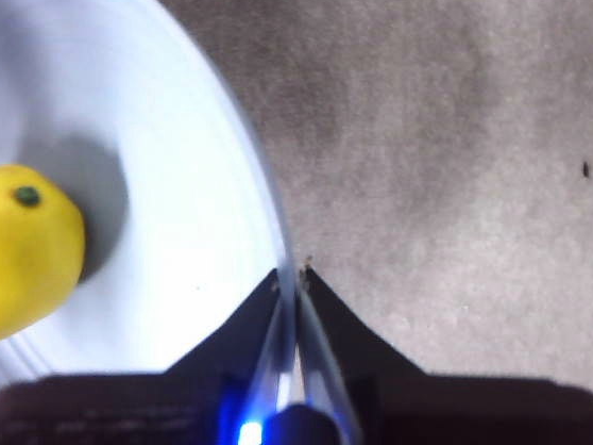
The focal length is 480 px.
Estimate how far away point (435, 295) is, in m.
0.200
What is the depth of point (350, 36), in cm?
20.7
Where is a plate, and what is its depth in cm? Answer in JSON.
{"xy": [75, 80], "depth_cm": 16.6}
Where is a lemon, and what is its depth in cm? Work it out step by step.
Pixel: (14, 229)
Edges: (14, 165), (14, 331)
Apparent size = 331 - 165 = 166 px
True size ≈ 6.0 cm
Depth = focal length × true size / apparent size = 480 × 6.0 / 166 = 17.3 cm
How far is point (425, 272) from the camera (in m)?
0.201
